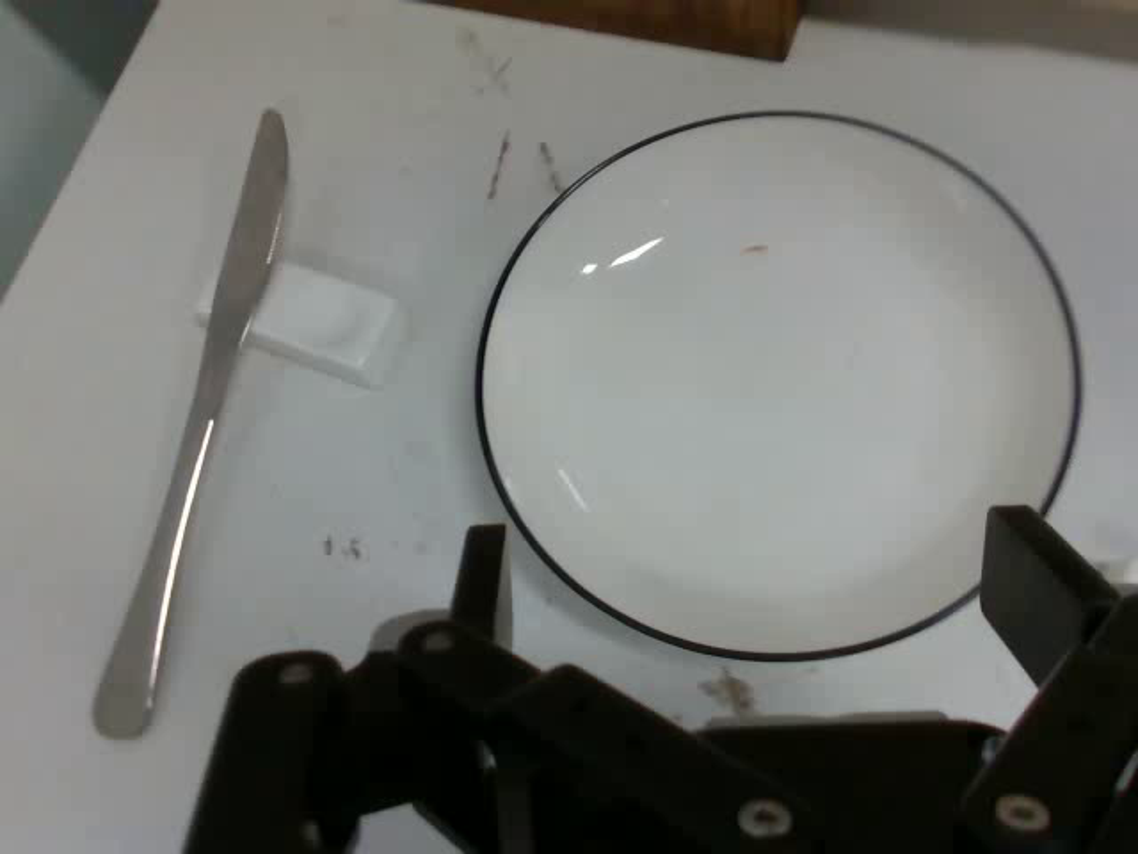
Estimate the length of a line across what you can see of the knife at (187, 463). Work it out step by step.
Physical size ≈ 24.5 cm
Opposite edges: (115, 737), (280, 118)
Size in pixels = sqrt((280 - 115)^2 + (737 - 118)^2) = 641 px
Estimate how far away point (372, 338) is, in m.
0.384
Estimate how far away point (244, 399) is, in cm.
40.0
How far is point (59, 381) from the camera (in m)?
0.422
